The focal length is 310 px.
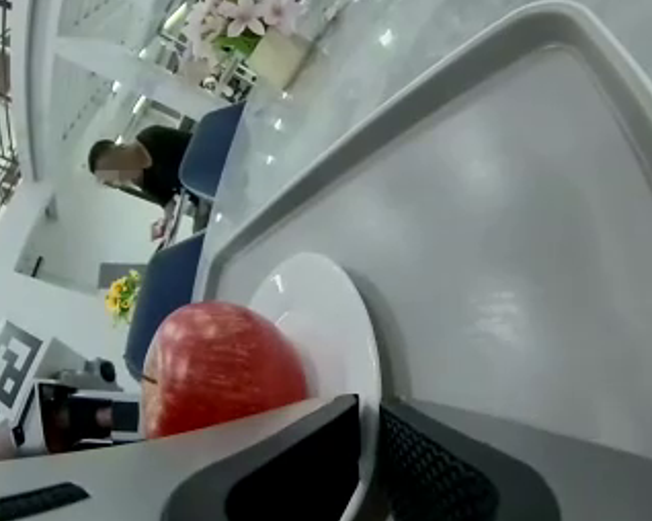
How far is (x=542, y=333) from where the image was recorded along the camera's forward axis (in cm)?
7.6

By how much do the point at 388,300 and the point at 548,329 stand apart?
0.070 m

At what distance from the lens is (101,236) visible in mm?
4775

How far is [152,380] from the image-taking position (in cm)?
13.6

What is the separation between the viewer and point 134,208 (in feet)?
17.144

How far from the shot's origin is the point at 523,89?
0.334 ft

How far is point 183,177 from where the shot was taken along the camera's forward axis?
2.572 feet

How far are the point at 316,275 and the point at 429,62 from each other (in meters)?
0.166

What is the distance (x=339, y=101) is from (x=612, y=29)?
0.785 feet

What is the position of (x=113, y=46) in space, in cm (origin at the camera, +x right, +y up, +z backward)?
(-200.1, 190.9, -225.1)

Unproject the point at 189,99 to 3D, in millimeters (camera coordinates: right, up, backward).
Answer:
(-1355, 1536, -2728)

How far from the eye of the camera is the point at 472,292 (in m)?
0.102

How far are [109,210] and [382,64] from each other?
6123 mm

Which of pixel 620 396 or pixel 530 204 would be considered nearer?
pixel 620 396

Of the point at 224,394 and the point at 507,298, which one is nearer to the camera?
the point at 507,298

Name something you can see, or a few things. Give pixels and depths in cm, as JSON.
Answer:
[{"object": "apple", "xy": [224, 362], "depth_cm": 13.5}]

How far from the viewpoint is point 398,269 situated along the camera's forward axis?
136 millimetres

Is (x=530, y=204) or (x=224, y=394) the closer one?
(x=530, y=204)
